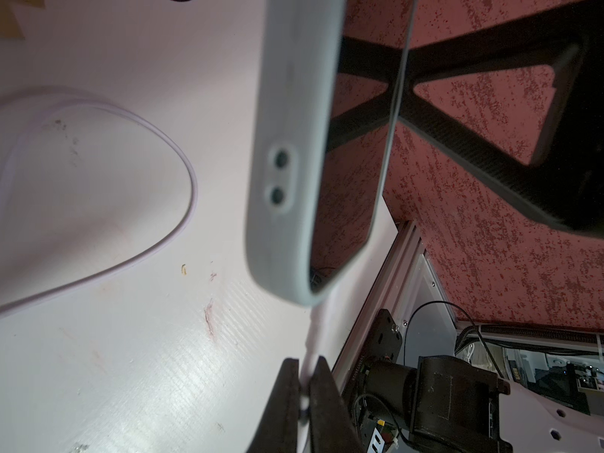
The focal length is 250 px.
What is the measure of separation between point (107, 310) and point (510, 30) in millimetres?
247

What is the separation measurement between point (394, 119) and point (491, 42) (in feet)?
0.115

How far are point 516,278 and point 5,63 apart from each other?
0.700 m

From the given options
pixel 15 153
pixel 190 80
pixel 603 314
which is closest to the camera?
pixel 15 153

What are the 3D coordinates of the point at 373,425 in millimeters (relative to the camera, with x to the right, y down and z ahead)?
(90, 232, 318)

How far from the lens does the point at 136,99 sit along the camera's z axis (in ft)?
0.674

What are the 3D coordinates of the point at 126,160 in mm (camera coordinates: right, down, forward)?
(-134, -47, 195)

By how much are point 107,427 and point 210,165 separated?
195 millimetres

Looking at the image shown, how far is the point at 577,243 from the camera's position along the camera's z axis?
39.8 centimetres

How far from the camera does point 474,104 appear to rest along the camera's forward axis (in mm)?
372

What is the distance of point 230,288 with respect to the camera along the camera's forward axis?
0.238 m

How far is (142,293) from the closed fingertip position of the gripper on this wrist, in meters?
0.152

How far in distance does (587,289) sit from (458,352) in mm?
264

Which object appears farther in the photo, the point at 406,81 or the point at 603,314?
the point at 603,314

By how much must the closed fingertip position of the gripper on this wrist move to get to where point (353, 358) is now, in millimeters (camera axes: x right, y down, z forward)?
(67, 112, 239)

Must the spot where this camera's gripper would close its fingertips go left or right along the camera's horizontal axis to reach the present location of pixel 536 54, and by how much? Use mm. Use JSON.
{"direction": "right", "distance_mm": 74}

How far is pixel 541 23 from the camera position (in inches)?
3.03

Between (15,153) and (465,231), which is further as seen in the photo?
(465,231)

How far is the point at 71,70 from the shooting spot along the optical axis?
18.0 centimetres

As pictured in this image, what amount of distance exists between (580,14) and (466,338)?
65.7 cm

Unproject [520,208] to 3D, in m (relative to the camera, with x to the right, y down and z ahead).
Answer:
(0.078, -0.006, 0.090)

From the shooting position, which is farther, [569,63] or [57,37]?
[57,37]

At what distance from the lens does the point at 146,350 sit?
18.6 cm

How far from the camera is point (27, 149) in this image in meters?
0.159

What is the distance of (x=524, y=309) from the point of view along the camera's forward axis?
506 mm

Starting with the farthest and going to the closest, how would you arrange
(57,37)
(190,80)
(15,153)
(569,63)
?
(190,80)
(57,37)
(15,153)
(569,63)

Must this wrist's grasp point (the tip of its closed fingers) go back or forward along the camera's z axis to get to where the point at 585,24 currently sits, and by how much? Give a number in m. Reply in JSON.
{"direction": "back", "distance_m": 0.022}
